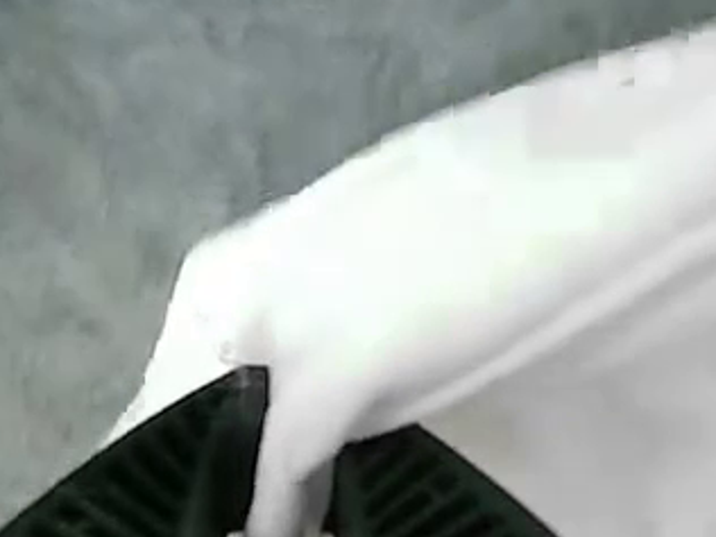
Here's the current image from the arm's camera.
Quick one: the point at (x=461, y=23) nearer the lens than the point at (x=406, y=465)? (yes/no) Answer: no
Report the point-to-point distance between the point at (x=28, y=75) and the point at (x=406, y=465). I need it in metres. Answer: 0.115m
How far from the camera would you say the point at (x=193, y=121) is? I need it in metres. Answer: 0.186m
